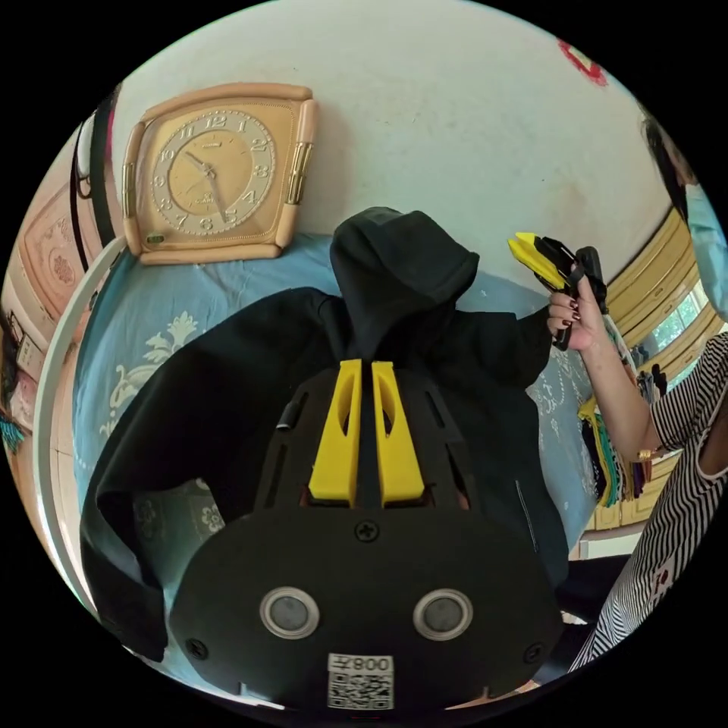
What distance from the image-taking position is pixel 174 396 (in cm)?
17.9

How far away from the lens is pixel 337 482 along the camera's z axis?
2.54 inches

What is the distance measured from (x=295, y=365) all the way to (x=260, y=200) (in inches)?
13.82

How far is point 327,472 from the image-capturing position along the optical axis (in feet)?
0.221

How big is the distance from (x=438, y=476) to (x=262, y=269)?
0.434 m

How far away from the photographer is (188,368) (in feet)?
0.684

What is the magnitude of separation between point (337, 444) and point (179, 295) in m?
0.422

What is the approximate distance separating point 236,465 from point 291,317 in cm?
20.1

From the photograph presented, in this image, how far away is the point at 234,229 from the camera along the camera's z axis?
33.0 centimetres

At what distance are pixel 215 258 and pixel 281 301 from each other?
218mm

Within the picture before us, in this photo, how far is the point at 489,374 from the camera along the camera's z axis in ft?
1.141

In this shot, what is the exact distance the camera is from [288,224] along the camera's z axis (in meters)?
0.347

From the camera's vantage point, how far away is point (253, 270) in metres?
0.352

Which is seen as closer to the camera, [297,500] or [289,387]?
[297,500]

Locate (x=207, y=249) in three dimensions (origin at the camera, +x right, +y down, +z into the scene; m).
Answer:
(-0.322, -0.244, 0.323)

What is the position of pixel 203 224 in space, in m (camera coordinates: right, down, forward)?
(-0.333, -0.299, 0.299)

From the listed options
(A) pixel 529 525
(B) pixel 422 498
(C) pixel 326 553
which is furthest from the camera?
(A) pixel 529 525

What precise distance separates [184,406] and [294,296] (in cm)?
20.9

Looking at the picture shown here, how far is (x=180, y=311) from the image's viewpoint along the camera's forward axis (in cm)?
27.4

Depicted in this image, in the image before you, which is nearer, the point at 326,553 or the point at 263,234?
the point at 326,553

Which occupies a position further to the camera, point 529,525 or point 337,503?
point 529,525

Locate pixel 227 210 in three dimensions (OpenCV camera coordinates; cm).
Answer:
(-27.7, -32.0, 30.3)

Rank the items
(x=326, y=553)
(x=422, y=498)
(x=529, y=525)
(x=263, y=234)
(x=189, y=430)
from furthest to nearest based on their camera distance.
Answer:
(x=263, y=234), (x=529, y=525), (x=189, y=430), (x=422, y=498), (x=326, y=553)
